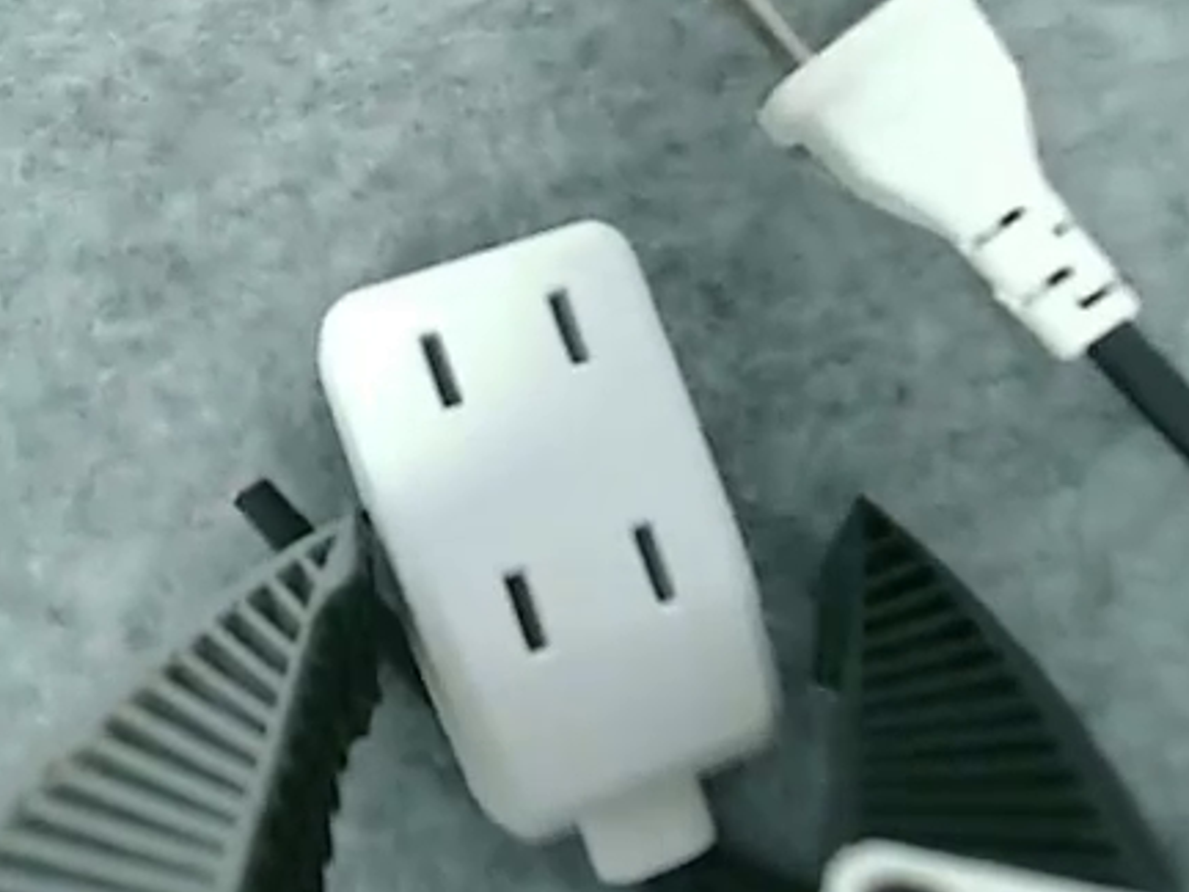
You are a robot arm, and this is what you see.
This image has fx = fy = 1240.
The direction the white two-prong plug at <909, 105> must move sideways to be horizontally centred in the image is left.
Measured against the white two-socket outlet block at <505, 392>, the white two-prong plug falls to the right in the image.
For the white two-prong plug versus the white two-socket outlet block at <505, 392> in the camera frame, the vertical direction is up.
